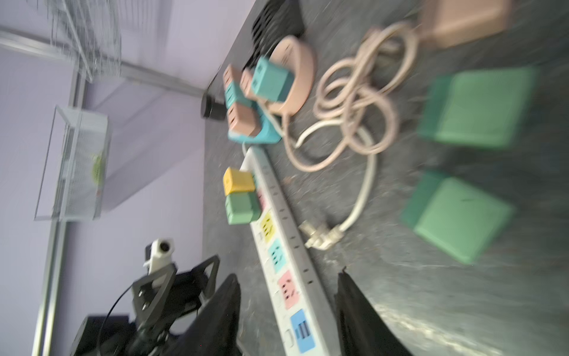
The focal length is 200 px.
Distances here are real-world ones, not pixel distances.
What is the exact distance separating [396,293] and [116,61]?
864mm

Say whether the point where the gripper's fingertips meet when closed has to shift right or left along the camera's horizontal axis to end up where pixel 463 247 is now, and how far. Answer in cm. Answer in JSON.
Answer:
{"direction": "right", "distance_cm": 10.7}

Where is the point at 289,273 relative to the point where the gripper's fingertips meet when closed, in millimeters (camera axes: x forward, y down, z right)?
(154, 64, 6)

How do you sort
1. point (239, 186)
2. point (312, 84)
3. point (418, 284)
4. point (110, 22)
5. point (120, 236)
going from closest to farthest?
point (418, 284) < point (312, 84) < point (239, 186) < point (110, 22) < point (120, 236)

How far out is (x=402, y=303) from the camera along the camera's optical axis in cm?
16.7

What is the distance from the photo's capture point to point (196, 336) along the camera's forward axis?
2.55 inches

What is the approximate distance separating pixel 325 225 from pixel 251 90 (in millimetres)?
186

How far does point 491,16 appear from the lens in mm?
118

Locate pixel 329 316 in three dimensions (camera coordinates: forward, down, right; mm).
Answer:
(220, 146, 51)

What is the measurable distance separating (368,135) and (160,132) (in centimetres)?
77.5

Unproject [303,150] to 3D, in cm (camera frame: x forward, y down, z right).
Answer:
(28.3, -3.3, 2.8)

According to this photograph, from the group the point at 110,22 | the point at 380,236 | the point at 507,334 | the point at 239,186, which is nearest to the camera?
the point at 507,334

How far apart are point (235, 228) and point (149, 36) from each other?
0.570 m

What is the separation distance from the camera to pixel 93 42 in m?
0.540

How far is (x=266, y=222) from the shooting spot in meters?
0.299

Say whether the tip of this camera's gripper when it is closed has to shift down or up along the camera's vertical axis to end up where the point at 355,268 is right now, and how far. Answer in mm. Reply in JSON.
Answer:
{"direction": "down", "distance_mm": 39}

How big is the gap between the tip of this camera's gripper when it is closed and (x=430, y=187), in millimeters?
115

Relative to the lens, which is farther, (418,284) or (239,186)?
(239,186)

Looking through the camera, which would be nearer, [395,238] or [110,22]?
[395,238]

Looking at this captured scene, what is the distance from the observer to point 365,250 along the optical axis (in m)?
0.198

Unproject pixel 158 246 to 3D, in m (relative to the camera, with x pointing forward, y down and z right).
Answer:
(0.382, 0.127, -0.241)

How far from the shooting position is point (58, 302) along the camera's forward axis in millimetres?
565

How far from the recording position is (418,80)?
169 millimetres

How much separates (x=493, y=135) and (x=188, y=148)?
839 mm

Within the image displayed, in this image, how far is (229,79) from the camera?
0.336 metres

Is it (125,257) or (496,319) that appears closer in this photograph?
(496,319)

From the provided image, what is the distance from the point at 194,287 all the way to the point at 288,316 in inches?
9.14
